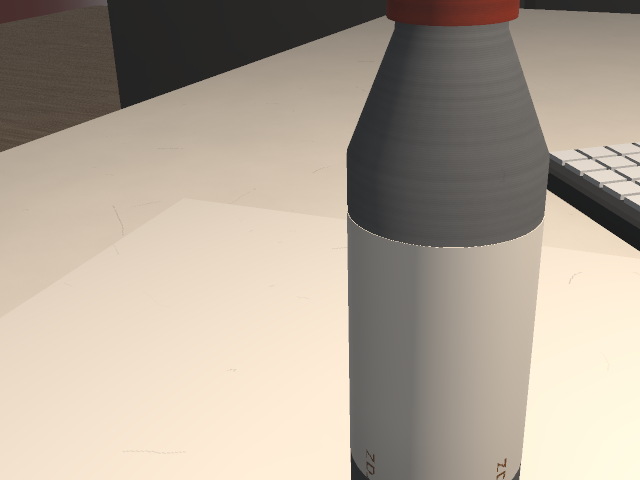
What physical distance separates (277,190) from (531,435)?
0.255 meters

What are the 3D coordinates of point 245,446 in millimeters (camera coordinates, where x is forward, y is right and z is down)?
(259, -24, 66)

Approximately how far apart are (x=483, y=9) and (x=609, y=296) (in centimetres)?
20.8

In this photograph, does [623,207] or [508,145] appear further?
[623,207]

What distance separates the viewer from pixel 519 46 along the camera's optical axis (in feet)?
2.820

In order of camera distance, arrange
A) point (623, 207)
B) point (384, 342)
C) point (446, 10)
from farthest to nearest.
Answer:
point (623, 207) > point (384, 342) > point (446, 10)

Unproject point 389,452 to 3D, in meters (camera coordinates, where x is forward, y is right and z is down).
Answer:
(0.211, 0.018, 0.056)

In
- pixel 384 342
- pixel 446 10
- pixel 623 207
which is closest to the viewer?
pixel 446 10

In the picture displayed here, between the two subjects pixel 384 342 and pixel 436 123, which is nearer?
pixel 436 123

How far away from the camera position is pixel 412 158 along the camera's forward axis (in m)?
0.178

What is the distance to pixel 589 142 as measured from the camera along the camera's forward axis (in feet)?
1.796

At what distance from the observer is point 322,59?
82.5cm

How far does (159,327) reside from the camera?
330 millimetres

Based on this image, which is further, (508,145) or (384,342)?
(384,342)

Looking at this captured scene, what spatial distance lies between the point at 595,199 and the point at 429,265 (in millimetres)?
257

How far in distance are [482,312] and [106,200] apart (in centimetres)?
32.8

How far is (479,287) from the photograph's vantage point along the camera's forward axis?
0.611 feet

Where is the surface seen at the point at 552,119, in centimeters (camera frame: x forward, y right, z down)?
(60.1, 17.4, -9.0)

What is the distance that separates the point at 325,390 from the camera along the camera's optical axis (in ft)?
0.939

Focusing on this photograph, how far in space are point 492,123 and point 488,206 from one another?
1.8cm

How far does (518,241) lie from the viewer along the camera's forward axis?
0.610 ft

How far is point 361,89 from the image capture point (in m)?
0.703

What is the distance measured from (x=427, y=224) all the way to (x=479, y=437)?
61mm
